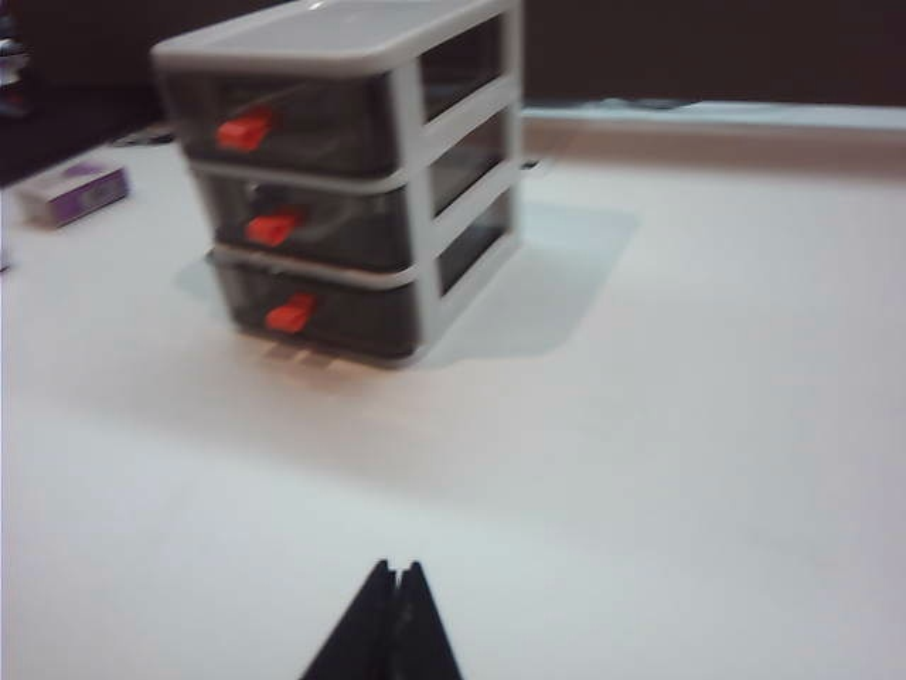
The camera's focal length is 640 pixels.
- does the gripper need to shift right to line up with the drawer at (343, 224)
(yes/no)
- No
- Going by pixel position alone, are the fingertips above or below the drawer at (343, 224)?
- Below
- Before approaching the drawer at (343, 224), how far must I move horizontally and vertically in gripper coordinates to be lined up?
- 51mm to the left, 32mm down
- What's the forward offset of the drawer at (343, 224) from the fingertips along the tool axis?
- 224mm
